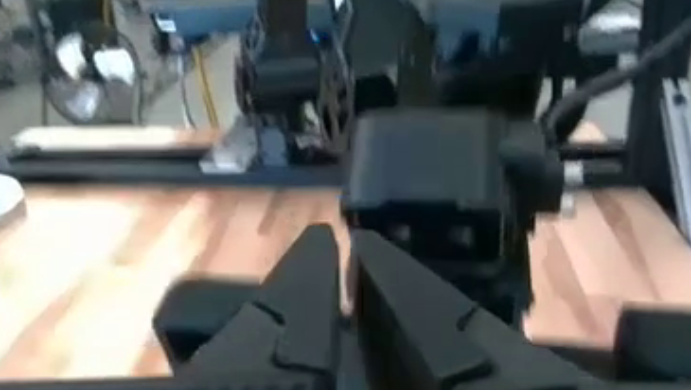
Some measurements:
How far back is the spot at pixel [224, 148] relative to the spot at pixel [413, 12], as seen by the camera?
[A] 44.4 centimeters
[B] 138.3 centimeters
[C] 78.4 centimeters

[A] 44.4 centimeters

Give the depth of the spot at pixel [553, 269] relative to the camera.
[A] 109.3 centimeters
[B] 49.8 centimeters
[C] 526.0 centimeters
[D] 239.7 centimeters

[B] 49.8 centimeters

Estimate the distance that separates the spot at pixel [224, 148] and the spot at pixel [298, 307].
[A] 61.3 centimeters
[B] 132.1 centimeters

[A] 61.3 centimeters

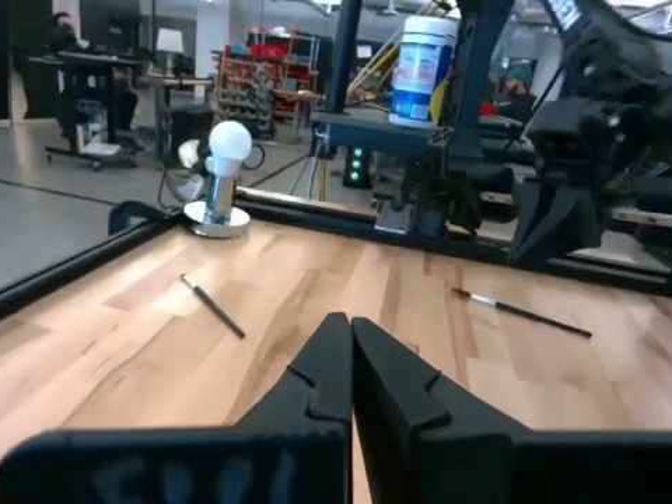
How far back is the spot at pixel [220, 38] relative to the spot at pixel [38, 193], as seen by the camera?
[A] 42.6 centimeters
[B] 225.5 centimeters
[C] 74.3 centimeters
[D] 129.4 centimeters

[D] 129.4 centimeters

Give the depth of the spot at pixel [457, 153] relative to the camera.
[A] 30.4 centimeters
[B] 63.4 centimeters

[B] 63.4 centimeters

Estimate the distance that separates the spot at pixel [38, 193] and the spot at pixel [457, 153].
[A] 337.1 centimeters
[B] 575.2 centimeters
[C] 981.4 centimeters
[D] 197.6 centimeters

[A] 337.1 centimeters

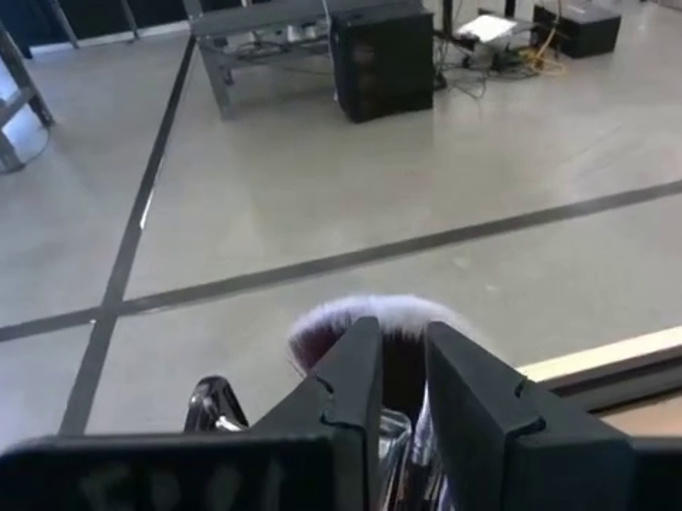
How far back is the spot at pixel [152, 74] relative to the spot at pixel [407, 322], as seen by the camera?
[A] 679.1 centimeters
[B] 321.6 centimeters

[B] 321.6 centimeters

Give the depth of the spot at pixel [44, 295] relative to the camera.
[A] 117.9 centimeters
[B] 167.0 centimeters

[B] 167.0 centimeters

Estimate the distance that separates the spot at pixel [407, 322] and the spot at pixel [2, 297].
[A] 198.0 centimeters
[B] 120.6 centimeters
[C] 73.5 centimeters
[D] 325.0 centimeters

[A] 198.0 centimeters

